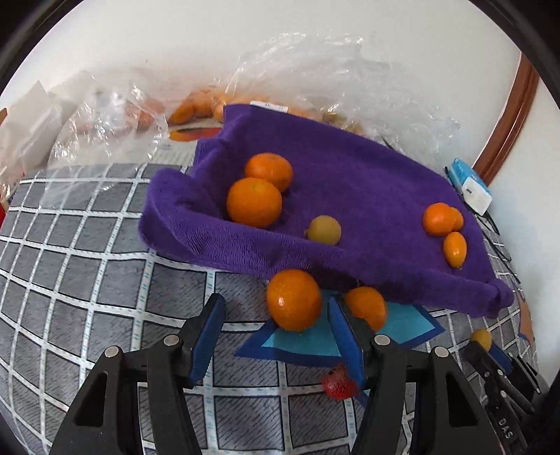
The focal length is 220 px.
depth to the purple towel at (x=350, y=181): 22.8 cm
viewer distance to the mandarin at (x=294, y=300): 11.1 cm
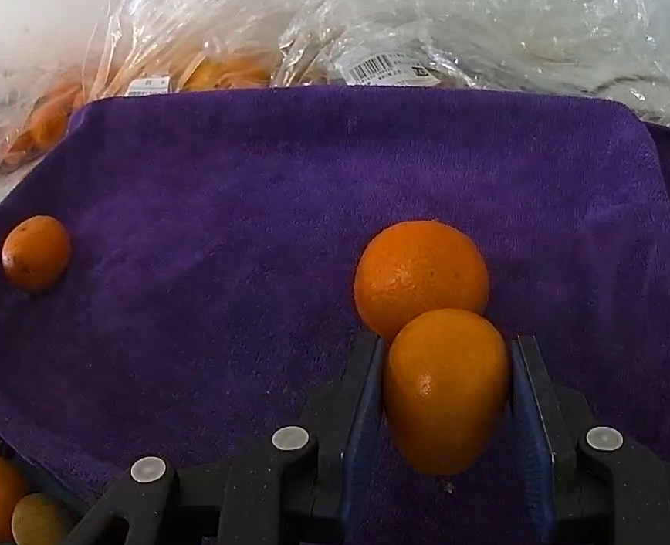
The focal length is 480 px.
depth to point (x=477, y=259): 13.9 cm
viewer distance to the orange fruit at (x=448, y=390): 9.9 cm
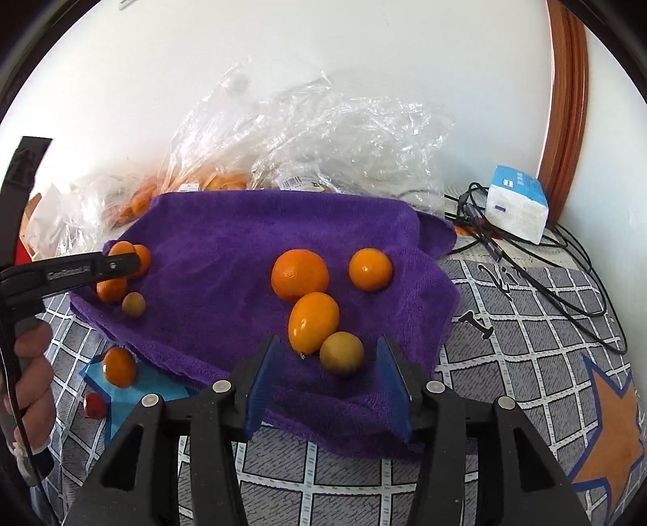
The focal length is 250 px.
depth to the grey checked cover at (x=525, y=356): 14.1 cm
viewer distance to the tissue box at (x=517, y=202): 23.5 cm
